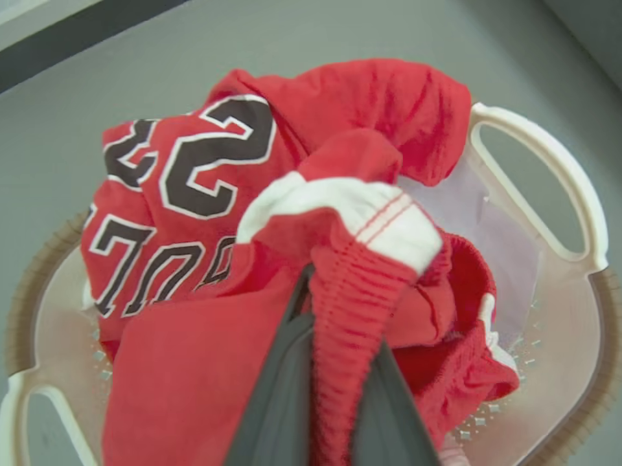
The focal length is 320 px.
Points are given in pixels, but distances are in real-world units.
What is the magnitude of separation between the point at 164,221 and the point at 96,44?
35.9 centimetres

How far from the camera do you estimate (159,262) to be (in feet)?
0.571

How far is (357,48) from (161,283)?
1.137 feet

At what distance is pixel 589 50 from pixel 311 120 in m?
0.374

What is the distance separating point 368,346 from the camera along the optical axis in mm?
66

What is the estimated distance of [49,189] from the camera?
339 millimetres

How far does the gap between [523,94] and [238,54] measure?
1.109 feet

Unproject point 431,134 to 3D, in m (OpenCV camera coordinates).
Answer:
(0.076, -0.062, 0.198)

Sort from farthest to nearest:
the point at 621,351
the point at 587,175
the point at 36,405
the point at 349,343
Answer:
the point at 587,175 → the point at 36,405 → the point at 621,351 → the point at 349,343

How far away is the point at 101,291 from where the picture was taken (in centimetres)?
16.5

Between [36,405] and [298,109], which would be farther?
[36,405]

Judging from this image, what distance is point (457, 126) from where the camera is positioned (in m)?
0.191

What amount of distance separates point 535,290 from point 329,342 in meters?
0.195

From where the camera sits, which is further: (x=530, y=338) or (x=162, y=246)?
(x=530, y=338)

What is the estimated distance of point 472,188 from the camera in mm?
218

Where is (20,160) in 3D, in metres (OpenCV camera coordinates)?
(-0.320, -0.080, 0.347)

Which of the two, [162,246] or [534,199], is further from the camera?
[534,199]

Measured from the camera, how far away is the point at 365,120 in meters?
0.193

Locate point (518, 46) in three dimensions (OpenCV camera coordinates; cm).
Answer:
(25.4, -23.0, 37.9)

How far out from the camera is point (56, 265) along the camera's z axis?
0.171 m

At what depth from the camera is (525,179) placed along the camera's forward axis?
1.097 ft

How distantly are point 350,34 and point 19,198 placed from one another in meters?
0.414

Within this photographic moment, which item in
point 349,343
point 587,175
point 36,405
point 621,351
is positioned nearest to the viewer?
point 349,343
